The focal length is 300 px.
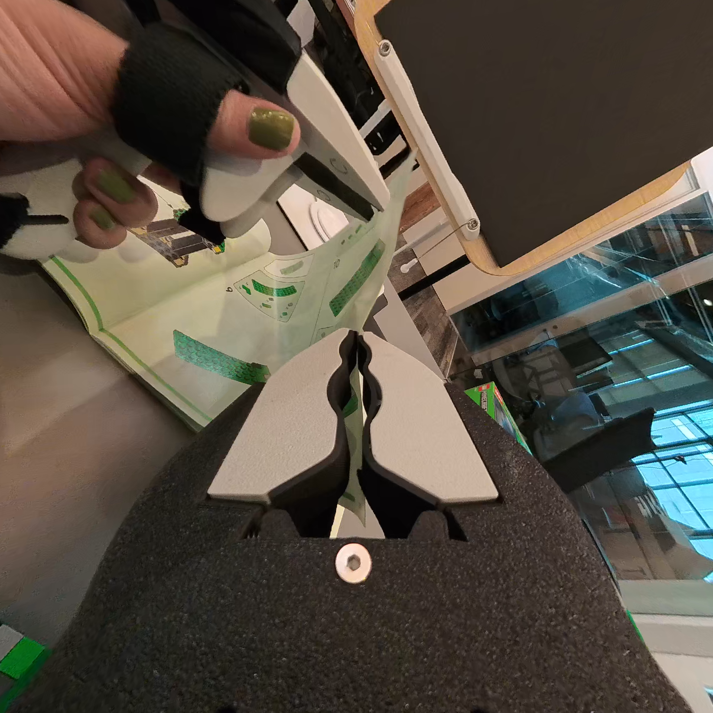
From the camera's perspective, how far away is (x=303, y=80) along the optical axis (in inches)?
3.76

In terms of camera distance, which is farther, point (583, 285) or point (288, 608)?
point (583, 285)

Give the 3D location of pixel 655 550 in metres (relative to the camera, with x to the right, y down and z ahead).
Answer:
(2.933, 1.897, 2.930)

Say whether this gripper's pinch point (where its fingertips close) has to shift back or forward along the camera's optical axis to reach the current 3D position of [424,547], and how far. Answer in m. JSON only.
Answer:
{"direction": "back", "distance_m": 0.092}

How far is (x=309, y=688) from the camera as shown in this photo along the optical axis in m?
0.04

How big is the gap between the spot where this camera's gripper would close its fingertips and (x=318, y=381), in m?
0.05

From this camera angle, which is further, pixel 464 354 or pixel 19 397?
pixel 464 354

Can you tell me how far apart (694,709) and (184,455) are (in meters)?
4.60

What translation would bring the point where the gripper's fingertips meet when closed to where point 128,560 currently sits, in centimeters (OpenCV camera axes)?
(-4.0, 4.6, -9.0)

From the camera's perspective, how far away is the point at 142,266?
0.17 metres

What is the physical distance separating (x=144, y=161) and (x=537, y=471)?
0.553 feet

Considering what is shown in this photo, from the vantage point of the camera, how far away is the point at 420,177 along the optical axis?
329.2 centimetres

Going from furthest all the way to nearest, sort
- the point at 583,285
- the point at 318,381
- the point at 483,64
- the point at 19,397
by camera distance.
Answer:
the point at 583,285
the point at 483,64
the point at 19,397
the point at 318,381

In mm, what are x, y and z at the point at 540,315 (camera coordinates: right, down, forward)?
(2132, -471, 3466)

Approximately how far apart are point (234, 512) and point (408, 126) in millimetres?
393

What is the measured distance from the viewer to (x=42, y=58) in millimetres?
75

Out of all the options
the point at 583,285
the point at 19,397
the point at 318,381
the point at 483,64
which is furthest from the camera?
the point at 583,285

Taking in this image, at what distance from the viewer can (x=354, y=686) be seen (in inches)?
1.49

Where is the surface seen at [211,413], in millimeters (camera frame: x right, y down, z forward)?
(-89, 35, 183)

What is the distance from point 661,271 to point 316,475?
4.36 meters

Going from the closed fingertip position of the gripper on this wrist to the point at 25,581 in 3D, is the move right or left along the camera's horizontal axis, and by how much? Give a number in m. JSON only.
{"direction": "left", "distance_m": 0.120}

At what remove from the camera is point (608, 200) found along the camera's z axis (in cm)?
31.7

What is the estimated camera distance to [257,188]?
0.11 metres

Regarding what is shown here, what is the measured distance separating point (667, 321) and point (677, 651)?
11.867 feet

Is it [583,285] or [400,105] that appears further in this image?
[583,285]

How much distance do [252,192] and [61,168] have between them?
0.07 metres

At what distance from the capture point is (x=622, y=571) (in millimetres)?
2980
